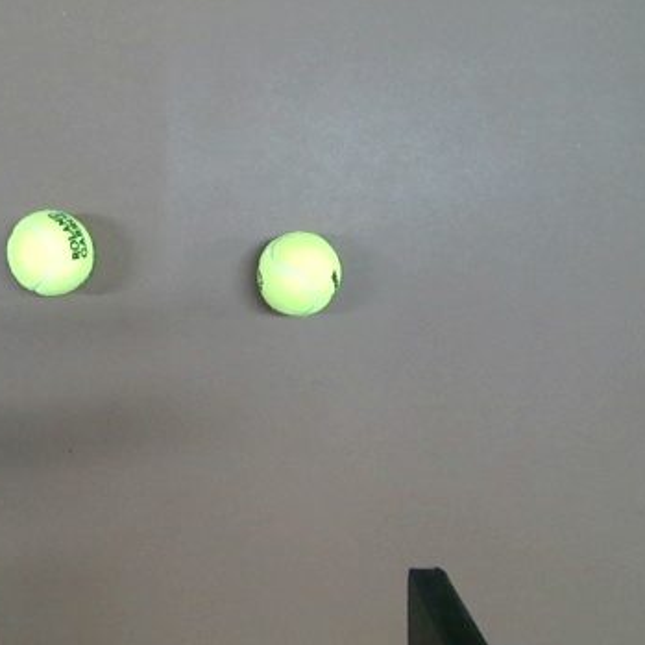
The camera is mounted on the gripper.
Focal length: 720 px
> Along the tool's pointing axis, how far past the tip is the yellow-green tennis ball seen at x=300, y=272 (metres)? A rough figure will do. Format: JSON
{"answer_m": 0.41}
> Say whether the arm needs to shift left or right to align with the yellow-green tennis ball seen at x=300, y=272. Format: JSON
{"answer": "right"}
